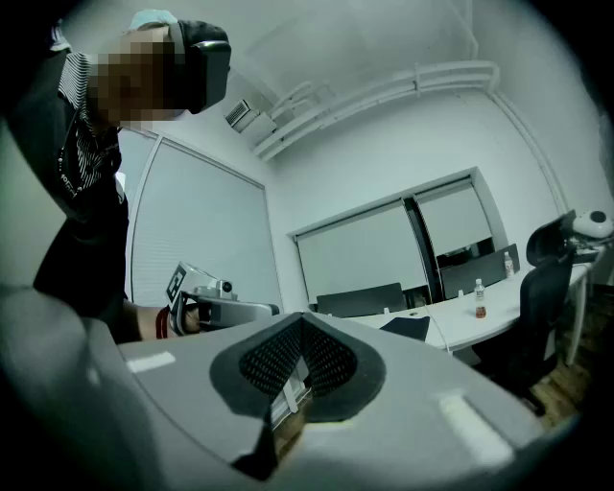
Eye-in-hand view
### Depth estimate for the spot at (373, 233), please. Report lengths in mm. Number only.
1341

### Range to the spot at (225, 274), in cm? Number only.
95.8

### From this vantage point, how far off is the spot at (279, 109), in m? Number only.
1.288

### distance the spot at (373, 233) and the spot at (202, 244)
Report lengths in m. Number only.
1.447

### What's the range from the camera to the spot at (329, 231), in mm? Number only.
1569

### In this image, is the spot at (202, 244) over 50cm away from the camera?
yes

